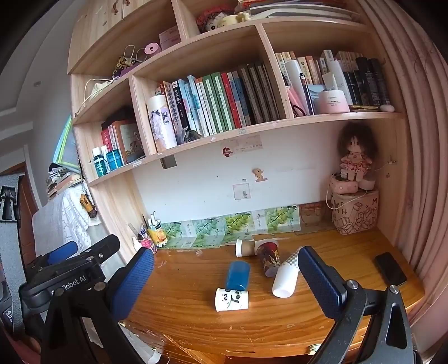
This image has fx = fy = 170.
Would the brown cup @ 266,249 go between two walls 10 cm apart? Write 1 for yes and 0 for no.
1
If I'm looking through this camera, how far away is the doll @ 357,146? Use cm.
48.0 cm
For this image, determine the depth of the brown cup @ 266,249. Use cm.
54.5 cm
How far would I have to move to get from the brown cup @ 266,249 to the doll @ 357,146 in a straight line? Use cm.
50.4 cm
